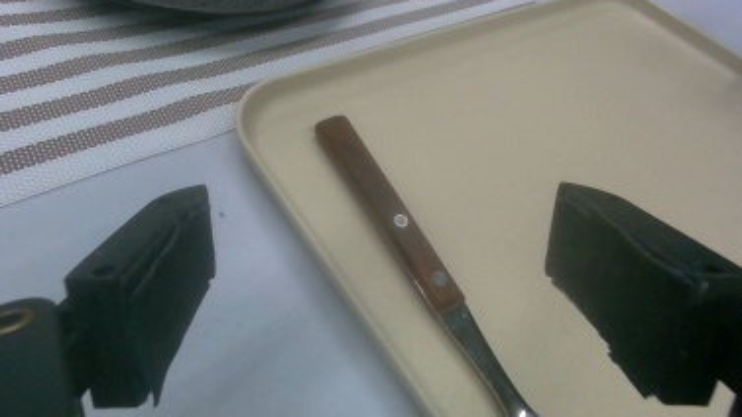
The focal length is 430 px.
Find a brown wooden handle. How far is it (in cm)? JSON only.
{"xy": [339, 138], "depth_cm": 19.3}
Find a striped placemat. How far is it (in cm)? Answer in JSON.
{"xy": [75, 83], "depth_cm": 19.6}
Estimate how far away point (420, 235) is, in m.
0.173
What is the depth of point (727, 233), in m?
0.222
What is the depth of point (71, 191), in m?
0.164
